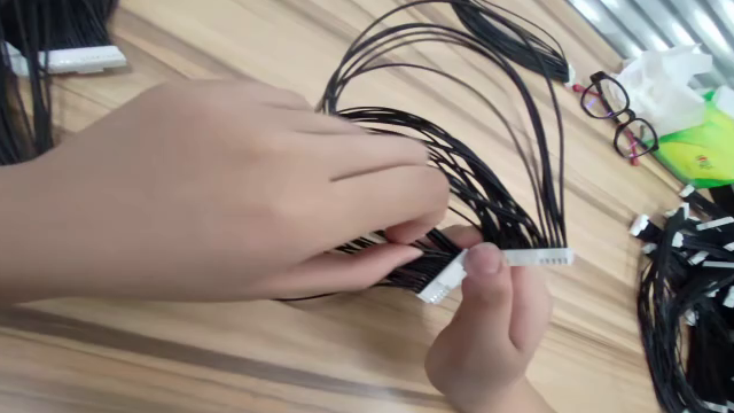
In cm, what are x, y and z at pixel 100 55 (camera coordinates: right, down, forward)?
(-11.6, -8.6, 17.3)

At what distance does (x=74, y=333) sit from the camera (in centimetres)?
14.3

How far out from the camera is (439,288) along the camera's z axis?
5.21 inches

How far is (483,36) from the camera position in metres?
0.340

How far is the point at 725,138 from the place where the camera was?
414 mm

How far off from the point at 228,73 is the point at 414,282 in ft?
0.592

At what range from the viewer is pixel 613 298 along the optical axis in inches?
13.16

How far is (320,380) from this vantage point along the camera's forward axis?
0.588 feet

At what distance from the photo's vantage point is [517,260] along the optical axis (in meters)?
0.134

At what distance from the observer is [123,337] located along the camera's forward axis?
14.9cm

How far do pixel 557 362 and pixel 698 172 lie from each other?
1.236ft

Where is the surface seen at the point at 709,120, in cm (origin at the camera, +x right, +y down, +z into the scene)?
(36.5, -11.9, 40.3)

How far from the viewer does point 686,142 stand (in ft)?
1.378

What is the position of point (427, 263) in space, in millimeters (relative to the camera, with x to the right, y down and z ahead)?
(25, 31, 144)
